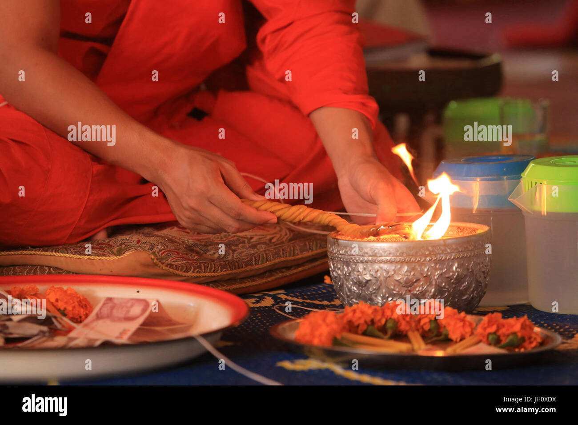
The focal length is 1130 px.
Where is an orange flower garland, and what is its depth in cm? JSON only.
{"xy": [418, 322], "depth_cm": 112.8}
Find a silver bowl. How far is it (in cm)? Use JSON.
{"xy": [412, 268], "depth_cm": 117.7}
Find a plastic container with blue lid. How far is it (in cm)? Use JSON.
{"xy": [495, 214], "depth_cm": 130.1}
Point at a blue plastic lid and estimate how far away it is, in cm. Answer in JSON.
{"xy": [484, 179], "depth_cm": 129.7}
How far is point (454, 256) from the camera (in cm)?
118.3
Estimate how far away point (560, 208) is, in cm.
122.5
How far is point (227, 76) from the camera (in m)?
1.756
